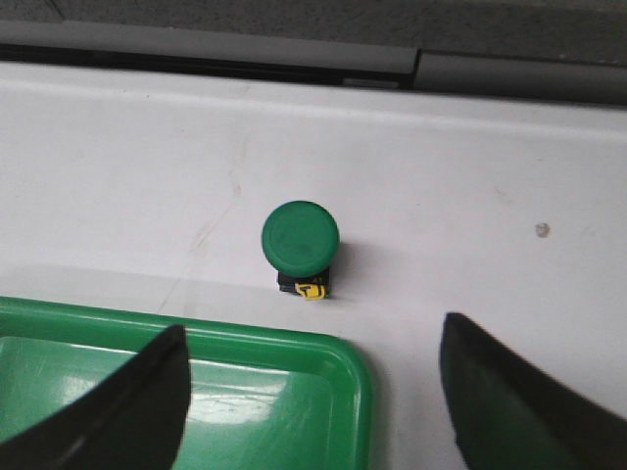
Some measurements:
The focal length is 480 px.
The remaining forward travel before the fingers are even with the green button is 11.8 centimeters.
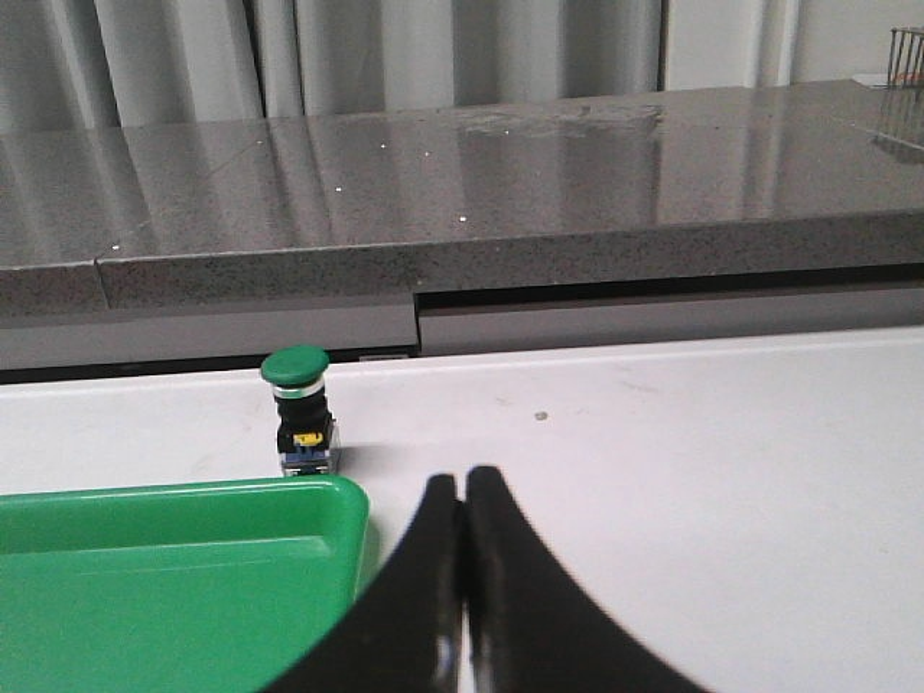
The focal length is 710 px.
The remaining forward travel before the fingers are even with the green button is 26.9 centimeters.
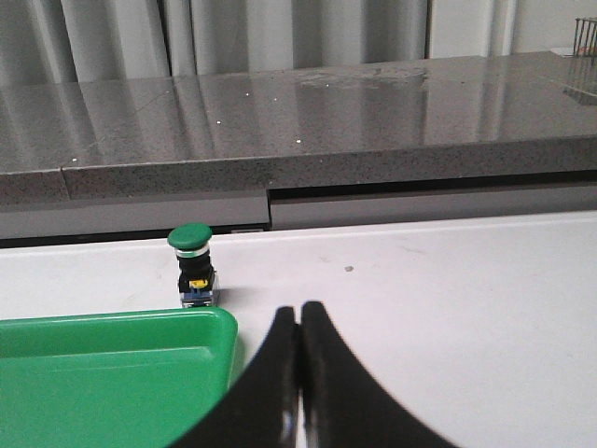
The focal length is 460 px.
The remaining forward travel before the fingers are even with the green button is 26.6 centimeters.
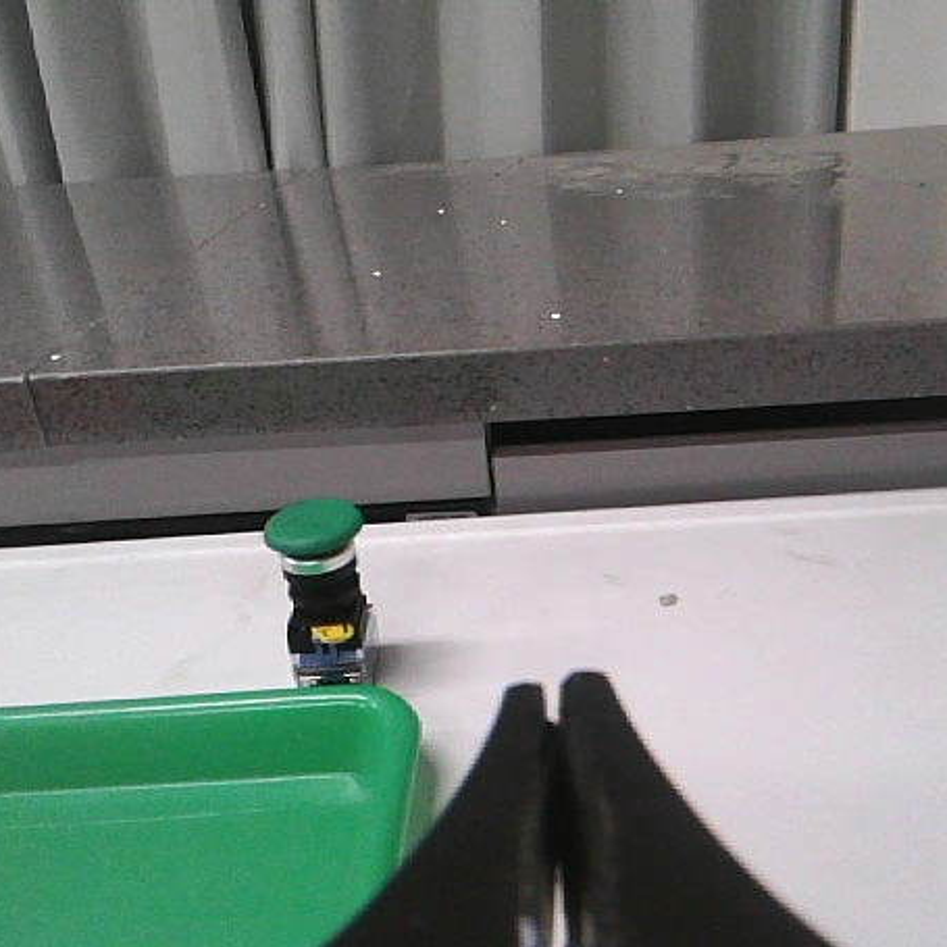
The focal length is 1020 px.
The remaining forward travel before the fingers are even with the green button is 26.6 centimeters.
